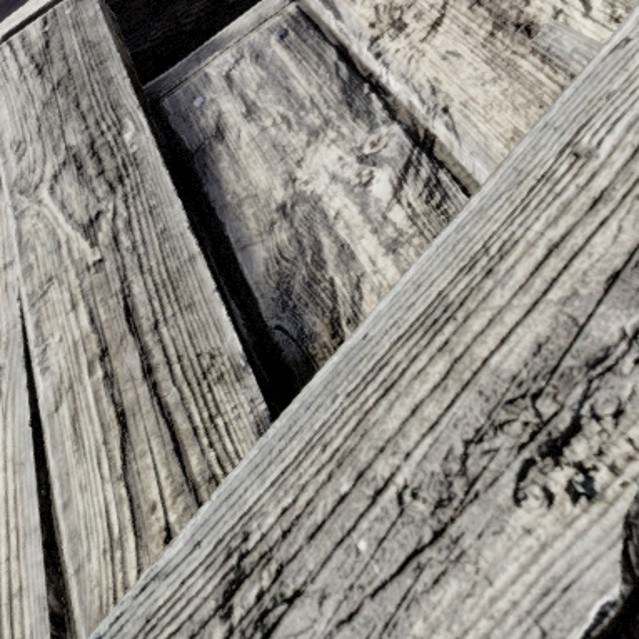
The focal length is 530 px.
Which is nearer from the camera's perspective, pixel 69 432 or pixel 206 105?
pixel 69 432

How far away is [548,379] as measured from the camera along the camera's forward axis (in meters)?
0.76

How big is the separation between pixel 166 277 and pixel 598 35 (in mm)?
975

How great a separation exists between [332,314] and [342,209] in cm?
24

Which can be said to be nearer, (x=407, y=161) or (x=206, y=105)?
(x=407, y=161)

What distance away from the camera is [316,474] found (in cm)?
82

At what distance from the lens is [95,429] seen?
101cm

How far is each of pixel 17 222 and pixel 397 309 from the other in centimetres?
108

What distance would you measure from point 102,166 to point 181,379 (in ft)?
2.27

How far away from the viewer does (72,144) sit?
1.42m

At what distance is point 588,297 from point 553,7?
74 centimetres

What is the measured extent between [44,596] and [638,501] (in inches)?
38.0

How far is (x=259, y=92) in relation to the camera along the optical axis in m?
1.39

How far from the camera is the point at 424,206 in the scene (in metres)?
1.08

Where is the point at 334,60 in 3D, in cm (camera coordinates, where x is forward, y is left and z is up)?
(135, -3, 64)

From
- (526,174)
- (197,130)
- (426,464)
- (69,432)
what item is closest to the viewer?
(426,464)

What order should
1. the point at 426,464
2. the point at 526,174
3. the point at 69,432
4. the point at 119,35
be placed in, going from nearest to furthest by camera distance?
1. the point at 426,464
2. the point at 526,174
3. the point at 69,432
4. the point at 119,35

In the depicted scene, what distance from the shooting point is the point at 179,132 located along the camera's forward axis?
144 centimetres

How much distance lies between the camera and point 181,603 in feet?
2.61

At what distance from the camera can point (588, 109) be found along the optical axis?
0.96 meters

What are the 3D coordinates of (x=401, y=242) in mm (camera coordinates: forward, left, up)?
(1060, -150, 147)

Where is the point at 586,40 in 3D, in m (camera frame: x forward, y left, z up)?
(1.12, -0.51, 0.54)

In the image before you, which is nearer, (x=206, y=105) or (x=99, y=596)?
(x=99, y=596)
